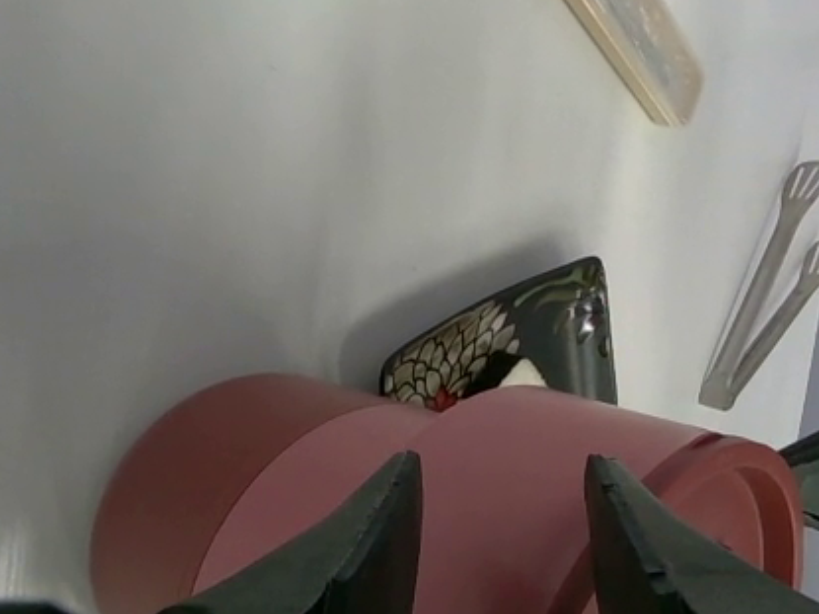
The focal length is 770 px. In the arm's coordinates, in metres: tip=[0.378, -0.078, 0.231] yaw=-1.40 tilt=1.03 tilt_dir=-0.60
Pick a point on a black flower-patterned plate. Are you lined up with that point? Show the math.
Black flower-patterned plate: at (539, 332)
Where the gripper would land if lowered straight down: (78, 338)
Error right in the picture: about 0.253 m
Error up in the picture: about -0.024 m
Picture right, in the arm's axes = (cos(yaw), sin(yaw)) = (cos(-1.40), sin(-1.40)) = (0.170, -0.985)
Picture up, in the arm's axes = (-sin(yaw), cos(yaw)) = (0.985, 0.170)
Move = error right * picture right + error up * picture up = 0.253 * (0.170, -0.985) + (-0.024) * (0.985, 0.170) = (0.019, -0.253) m
Goal = tip + move = (0.378, -0.078) + (0.019, -0.253) = (0.397, -0.331) m
Distance to move = sqrt(0.019^2 + (-0.253)^2) = 0.254 m
Lined up (within 0.02 m)? 0.254 >= 0.02, so no
